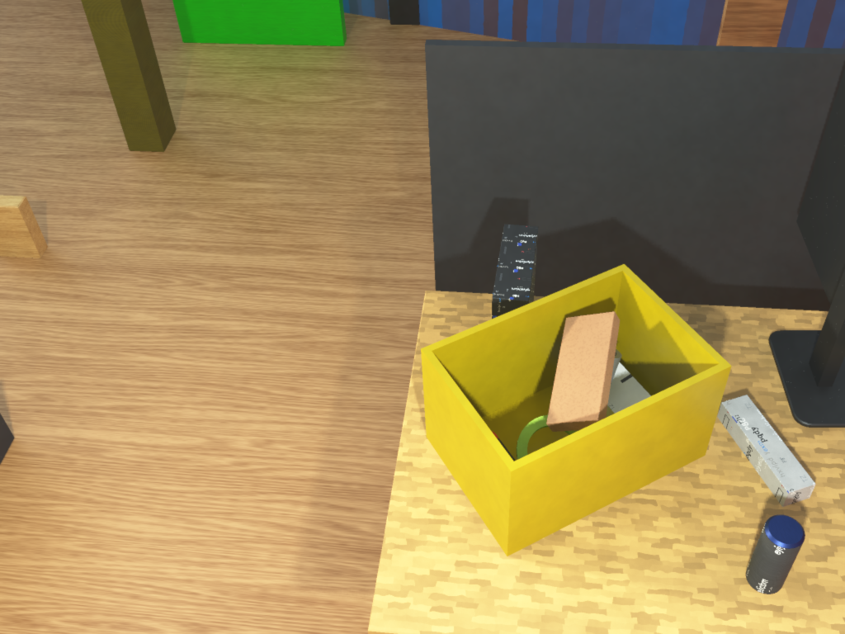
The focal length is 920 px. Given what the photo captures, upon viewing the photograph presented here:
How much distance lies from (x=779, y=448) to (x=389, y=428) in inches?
56.75

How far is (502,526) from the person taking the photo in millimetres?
1359

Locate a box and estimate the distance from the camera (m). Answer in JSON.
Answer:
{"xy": [766, 451], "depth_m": 1.460}

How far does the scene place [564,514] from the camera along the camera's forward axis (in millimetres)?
1395

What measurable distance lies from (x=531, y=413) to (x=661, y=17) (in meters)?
2.929

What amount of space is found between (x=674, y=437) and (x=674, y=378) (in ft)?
0.374

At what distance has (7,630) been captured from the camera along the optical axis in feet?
7.642

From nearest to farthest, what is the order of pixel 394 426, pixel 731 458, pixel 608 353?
pixel 608 353 → pixel 731 458 → pixel 394 426

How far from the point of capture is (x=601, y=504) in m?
1.437

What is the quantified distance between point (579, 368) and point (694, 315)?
43.4 centimetres

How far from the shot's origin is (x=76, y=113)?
4033mm

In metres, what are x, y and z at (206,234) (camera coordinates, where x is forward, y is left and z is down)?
(3.406, 0.800, -0.304)

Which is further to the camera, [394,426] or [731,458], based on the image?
[394,426]

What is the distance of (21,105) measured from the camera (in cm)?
410.0

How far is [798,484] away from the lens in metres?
1.414

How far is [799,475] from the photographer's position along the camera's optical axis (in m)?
1.426

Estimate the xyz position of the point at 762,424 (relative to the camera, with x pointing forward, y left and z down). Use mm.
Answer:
(1497, -553, 175)

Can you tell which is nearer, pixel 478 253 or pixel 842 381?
pixel 842 381
